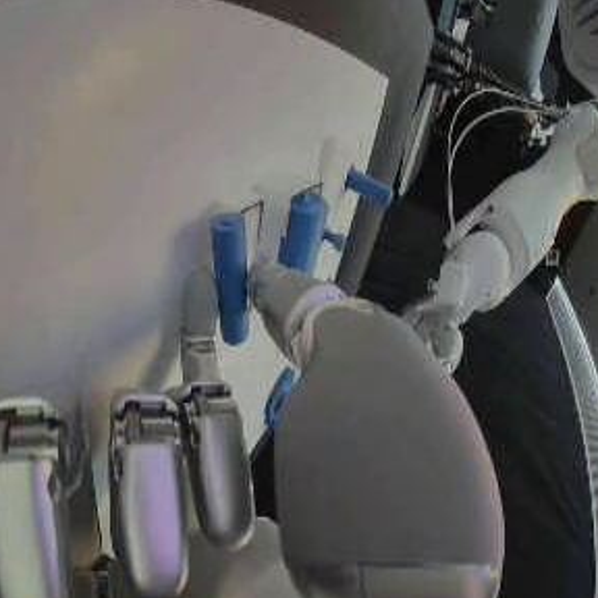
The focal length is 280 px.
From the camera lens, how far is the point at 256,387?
0.865 feet

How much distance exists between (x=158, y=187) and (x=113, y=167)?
0.064 feet

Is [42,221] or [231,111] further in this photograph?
[231,111]

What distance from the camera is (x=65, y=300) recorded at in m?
0.066

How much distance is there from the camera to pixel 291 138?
0.152 meters

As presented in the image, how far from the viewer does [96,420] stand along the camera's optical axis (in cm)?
9.0

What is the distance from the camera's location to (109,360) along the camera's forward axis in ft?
0.293

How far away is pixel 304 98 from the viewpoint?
149 mm

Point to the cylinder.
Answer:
(231, 273)

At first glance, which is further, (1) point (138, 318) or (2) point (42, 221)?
(1) point (138, 318)

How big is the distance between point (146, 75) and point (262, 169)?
0.076 meters

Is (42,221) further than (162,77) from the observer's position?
No

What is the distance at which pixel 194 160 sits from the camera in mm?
98

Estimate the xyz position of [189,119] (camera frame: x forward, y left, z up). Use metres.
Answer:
(0.089, 0.036, 0.053)

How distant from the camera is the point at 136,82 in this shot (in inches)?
2.60

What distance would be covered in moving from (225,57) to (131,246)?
6.7 centimetres

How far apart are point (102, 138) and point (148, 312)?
58 millimetres

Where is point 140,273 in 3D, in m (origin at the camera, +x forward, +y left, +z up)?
(0.092, 0.058, 0.009)
